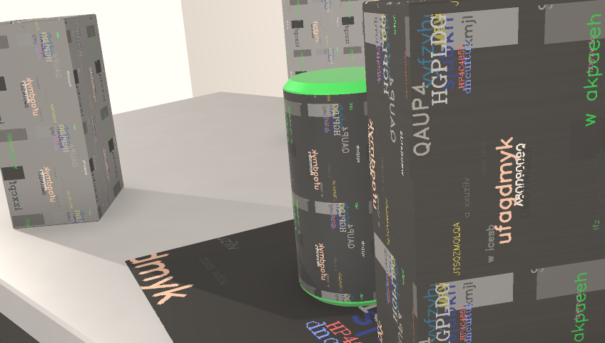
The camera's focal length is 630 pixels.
front-most of the box at (56,122), the can at (332,184) = The can
depth difference (the point at (131,326) farther than the point at (420,32)) = 13.1 centimetres
spatial distance the can at (332,184) to the point at (417,106) = 11.0 centimetres
nearest pick (the point at (3,320), the point at (73,185)) = The point at (73,185)
depth gap the point at (332,8) vs the point at (417,106) = 44.8 centimetres
the point at (131,326) to the point at (547,46) straight line = 25.1 centimetres
camera depth of the point at (547,46) = 22.1 centimetres
